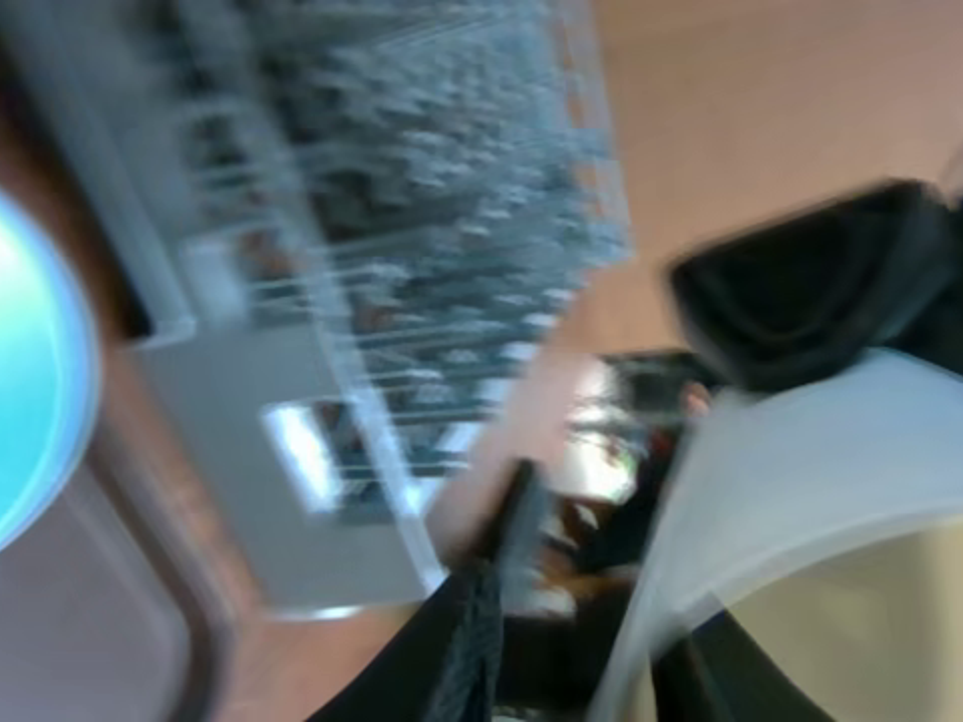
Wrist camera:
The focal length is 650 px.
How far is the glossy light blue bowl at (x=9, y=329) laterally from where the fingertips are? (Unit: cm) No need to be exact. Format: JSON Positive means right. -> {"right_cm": -17}
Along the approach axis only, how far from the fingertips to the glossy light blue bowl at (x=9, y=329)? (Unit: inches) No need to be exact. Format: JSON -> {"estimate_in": 4}
